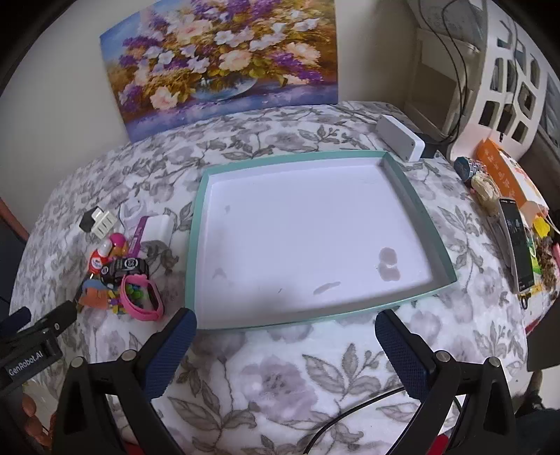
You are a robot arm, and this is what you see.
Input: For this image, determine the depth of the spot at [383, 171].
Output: roughly 0.312 metres
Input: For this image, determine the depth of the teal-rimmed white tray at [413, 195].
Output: roughly 0.254 metres
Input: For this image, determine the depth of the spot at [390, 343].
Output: roughly 0.085 metres
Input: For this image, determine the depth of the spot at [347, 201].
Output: roughly 0.281 metres
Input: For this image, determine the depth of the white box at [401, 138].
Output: roughly 0.314 metres
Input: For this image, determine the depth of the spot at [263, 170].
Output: roughly 0.312 metres
